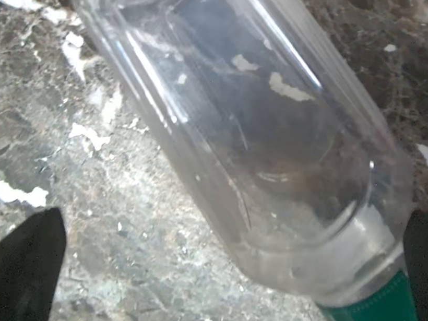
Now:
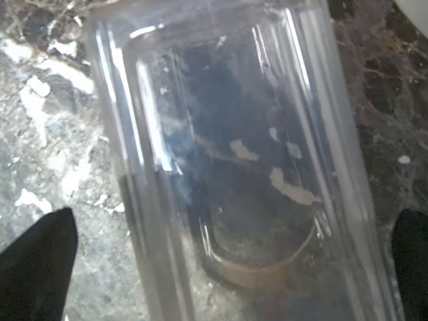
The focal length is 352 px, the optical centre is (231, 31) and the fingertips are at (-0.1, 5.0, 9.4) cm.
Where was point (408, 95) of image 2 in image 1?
out of view
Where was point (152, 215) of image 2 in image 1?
[166, 134]
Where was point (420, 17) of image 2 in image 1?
out of view
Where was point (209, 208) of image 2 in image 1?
[224, 115]
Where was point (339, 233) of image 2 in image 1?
[339, 123]
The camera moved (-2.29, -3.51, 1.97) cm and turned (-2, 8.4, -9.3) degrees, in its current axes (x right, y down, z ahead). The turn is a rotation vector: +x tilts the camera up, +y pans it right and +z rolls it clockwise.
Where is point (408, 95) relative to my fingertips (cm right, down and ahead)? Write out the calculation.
Same point in image 1: out of view, so can't triangulate
Estimated depth ≈ 13.2 cm
Right of the camera = (x − centre x) × depth ÷ focal length = (408 − 231) × 13.2 ÷ 352 = 6.6 cm
Down from the camera = (y − centre y) × depth ÷ focal length = (95 − 31) × 13.2 ÷ 352 = 2.4 cm
From the fingertips = (right, down, depth) − fingertips = (6.6, 2.4, 13.2) − (-0.1, 5.0, 9.4) = (6.7, -2.6, 3.8) cm
Between the fingers? no
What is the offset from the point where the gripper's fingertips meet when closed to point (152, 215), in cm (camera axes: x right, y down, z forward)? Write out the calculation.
Same point in image 1: (166, 134)
Lens distortion: small
Without the rotation = (166, 134) rotated by (2, -8.4, 9.3) degrees = (96, 108)
Shift in y = 108 − 215 = -107 px
Pixels from centre = 108 − 31 = 77 px
Depth = (focal length × move down − pixels from centre × move ahead) ÷ shift = (352 × (-3.51) − 77 × 1.97) ÷ (-107) = (-1235.52 − 151.69) ÷ (-107) = -1387.21 ÷ (-107) = 13.0 cm
Right of the camera ≈ -2.9 cm
Down from the camera ≈ 6.4 cm
From the fingertips = (right, down, depth) − fingertips = (-2.9, 6.4, 13.0) − (-0.1, 5.0, 9.4) = (-2.8, 1.4, 3.6) cm
Between the fingers? no
